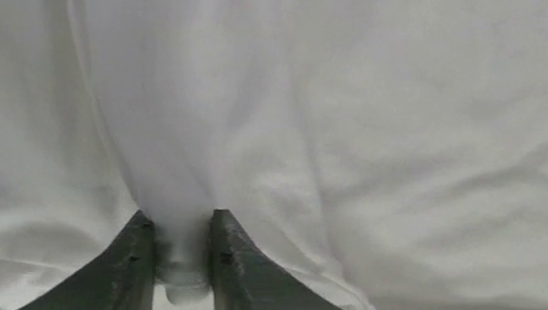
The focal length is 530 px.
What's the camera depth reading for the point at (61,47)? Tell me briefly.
Close to 5.1 inches.

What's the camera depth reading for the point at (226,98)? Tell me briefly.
Close to 6.0 inches.

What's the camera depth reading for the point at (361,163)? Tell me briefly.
Close to 6.9 inches.

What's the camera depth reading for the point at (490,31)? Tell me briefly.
Close to 6.6 inches.

